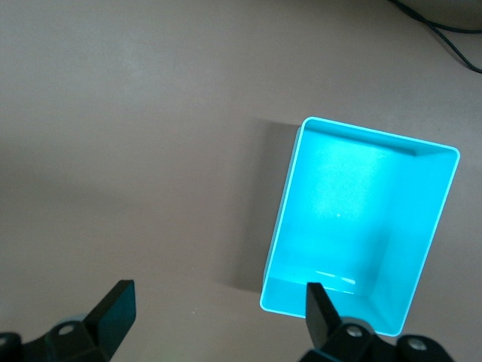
Q: For the next grasp on the teal bin located at (432, 234), shift left or shift right?
A: Right
